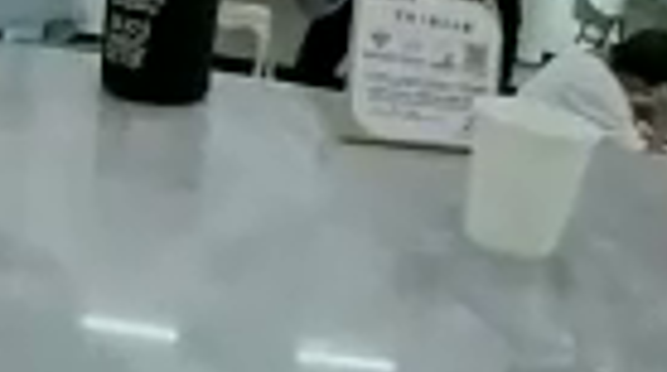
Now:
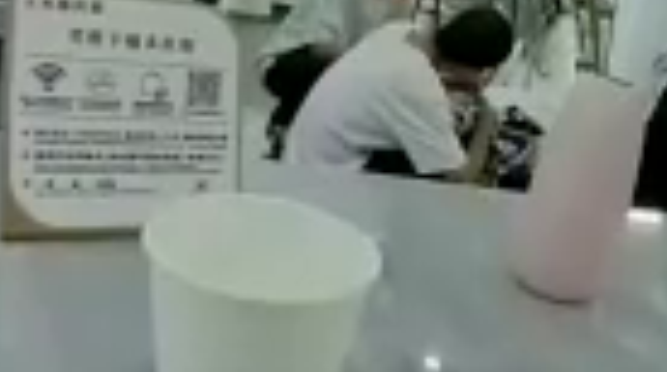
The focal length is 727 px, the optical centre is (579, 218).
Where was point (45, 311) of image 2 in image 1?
[381, 176]
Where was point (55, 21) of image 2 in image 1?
[384, 5]
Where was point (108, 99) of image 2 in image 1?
[416, 57]
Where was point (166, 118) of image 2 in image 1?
[452, 73]
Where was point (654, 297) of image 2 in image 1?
out of view
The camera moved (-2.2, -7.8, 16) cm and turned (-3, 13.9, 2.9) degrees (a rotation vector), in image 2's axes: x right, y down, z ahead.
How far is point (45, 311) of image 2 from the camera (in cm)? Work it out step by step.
Same point in image 1: (381, 176)
Lens distortion: too large to triangulate
Estimated depth ≈ 25.4 cm
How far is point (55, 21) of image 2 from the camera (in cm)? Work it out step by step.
Same point in image 1: (384, 5)
Lens distortion: too large to triangulate
Estimated depth ≈ 29.0 cm
